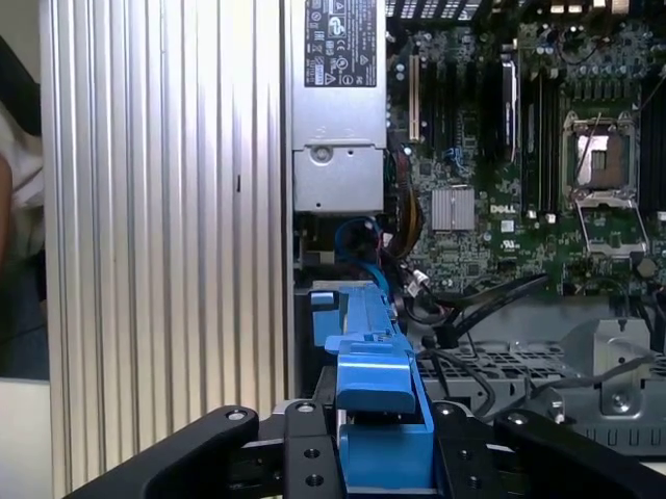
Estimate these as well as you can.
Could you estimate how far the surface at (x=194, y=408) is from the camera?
46.2 cm
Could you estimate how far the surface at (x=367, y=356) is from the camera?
12.0 cm
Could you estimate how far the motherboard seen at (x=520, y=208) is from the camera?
42.8 cm
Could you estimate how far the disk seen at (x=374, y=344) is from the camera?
13.0 cm
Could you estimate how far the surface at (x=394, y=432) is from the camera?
10.5 cm
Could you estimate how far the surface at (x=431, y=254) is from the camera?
42.9 cm
